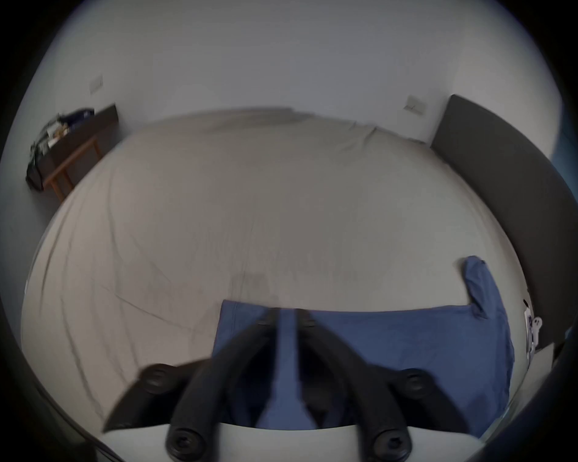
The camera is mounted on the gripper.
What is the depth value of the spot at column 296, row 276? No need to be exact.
22 cm
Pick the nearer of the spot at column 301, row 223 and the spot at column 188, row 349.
the spot at column 188, row 349
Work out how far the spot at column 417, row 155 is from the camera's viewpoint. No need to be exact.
67 cm
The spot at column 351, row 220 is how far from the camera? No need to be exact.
31 cm
